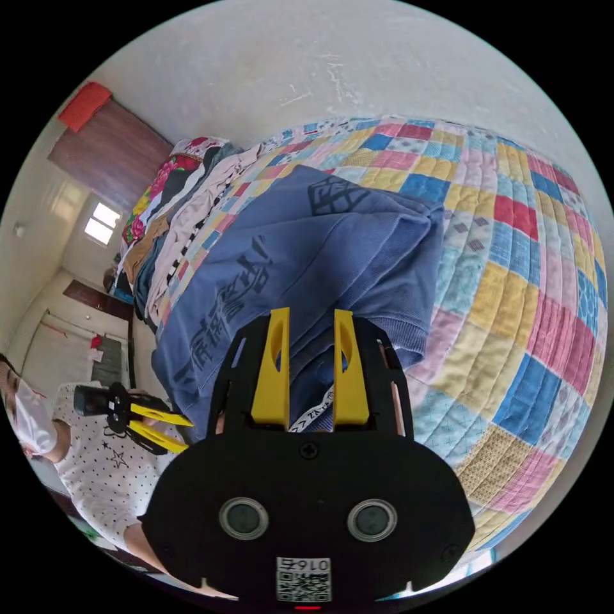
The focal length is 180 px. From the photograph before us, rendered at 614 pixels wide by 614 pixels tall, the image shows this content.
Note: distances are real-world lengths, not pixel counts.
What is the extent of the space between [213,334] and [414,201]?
35.9 cm

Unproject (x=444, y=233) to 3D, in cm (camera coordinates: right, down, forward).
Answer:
(16.6, -9.5, 17.0)

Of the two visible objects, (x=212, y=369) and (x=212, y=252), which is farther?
(x=212, y=252)

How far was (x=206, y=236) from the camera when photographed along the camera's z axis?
1.770 feet

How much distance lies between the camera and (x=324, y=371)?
0.593 ft

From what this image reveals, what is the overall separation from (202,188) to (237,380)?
0.95m

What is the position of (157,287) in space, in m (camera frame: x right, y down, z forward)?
(-0.627, -0.099, 0.584)

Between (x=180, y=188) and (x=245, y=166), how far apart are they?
0.38m

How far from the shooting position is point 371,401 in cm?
6.4

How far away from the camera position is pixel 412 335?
148mm

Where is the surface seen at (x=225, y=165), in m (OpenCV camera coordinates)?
(-0.389, -0.681, 0.624)

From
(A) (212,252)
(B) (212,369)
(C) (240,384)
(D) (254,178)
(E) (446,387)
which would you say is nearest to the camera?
(C) (240,384)

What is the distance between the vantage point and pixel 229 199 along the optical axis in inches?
22.42

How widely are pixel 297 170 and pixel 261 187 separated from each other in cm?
21.3

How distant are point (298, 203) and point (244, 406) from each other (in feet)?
0.94

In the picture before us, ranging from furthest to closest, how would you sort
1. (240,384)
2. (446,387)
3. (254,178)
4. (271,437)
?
(254,178), (446,387), (240,384), (271,437)

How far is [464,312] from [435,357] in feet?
0.18

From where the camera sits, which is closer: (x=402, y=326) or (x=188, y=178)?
(x=402, y=326)

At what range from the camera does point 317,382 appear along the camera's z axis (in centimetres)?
18.0

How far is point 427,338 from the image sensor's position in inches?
5.96

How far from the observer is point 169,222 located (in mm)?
615

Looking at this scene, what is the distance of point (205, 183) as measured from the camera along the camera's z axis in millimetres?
638
